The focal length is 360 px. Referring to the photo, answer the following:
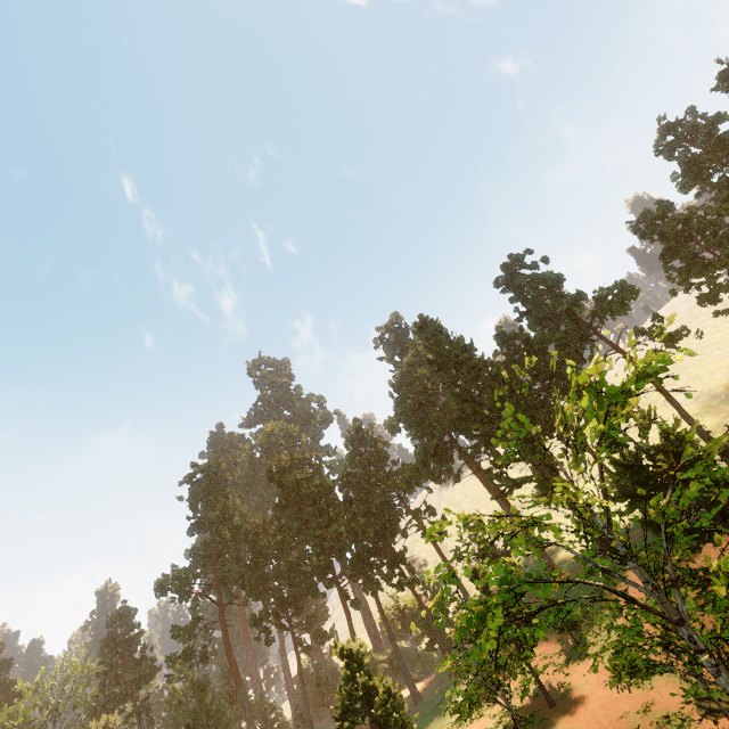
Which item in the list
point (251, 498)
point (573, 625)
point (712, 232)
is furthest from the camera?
point (251, 498)

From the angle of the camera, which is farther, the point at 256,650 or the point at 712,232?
the point at 256,650

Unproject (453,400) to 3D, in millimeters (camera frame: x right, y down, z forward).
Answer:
(10303, 4134, 42000)

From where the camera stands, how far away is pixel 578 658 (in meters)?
25.4

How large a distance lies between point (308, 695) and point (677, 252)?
237ft

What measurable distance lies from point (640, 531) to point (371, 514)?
1075 inches

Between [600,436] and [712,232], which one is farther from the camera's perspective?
[712,232]

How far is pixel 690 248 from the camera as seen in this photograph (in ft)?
107

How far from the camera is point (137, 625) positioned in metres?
51.3

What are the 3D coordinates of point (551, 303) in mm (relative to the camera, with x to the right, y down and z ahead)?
(20289, -6599, 39469)

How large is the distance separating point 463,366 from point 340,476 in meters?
21.2

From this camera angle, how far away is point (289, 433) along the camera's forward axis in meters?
60.7

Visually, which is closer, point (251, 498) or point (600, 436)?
point (600, 436)

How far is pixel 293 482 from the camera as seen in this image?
149 ft

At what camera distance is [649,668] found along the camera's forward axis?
43.8ft

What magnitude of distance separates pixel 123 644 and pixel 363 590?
1400 inches

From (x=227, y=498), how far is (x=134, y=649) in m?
24.2

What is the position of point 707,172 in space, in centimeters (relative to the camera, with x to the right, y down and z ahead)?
(3221, -1800, 3419)

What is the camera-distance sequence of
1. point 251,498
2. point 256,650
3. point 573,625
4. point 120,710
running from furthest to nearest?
1. point 256,650
2. point 251,498
3. point 120,710
4. point 573,625

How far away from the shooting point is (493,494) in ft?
155

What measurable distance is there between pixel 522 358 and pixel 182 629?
49.7 m

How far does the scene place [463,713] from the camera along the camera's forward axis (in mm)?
16375

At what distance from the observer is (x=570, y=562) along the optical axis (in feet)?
131
